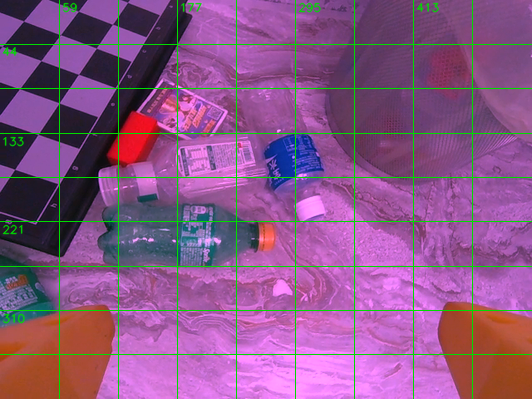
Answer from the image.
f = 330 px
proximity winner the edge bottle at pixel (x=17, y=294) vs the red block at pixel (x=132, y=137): The edge bottle
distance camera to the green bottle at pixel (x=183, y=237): 29 cm
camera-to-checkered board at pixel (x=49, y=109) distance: 32 cm
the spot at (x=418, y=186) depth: 44 cm
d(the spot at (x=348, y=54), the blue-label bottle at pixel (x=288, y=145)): 14 cm
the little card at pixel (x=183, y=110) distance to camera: 38 cm
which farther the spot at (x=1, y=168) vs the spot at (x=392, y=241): The spot at (x=392, y=241)
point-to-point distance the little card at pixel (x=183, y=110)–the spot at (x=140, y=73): 6 cm
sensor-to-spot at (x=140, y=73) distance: 36 cm
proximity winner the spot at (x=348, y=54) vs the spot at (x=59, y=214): The spot at (x=59, y=214)
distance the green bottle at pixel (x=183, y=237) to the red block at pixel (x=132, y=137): 13 cm
